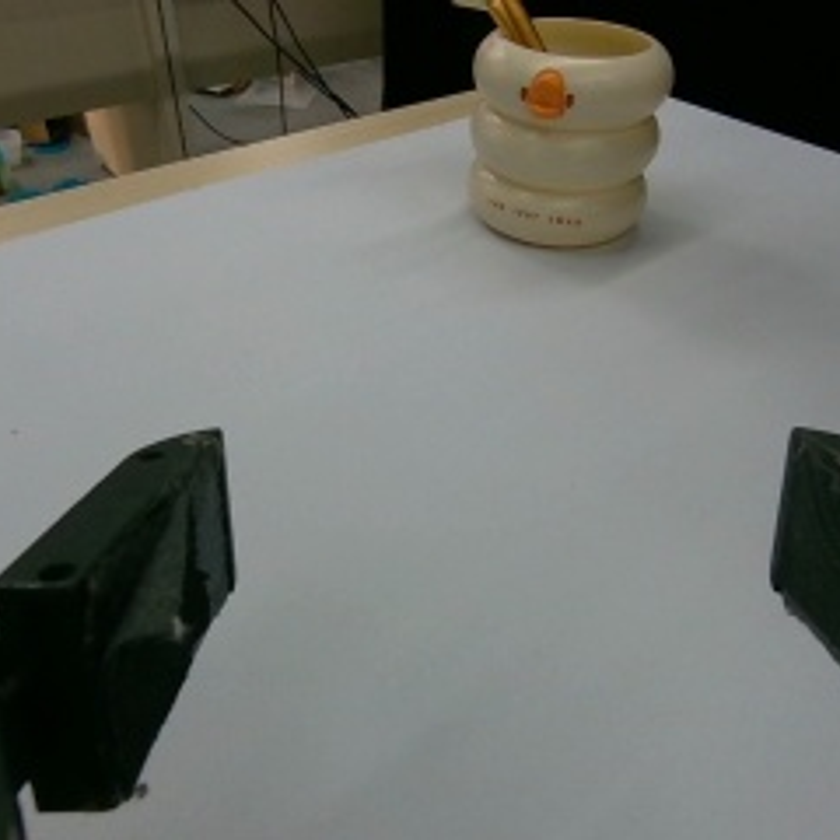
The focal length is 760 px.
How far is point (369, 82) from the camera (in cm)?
188.1
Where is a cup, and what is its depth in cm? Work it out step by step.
Location: (568, 148)
Endpoints: (474, 124), (656, 124)
Apparent size = 656 - 474 = 182 px
Actual size ≈ 9.5 cm
Depth = focal length × actual size / apparent size = 760 × 9.5 / 182 = 39.7 cm
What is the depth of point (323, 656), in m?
0.23
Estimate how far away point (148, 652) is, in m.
0.07
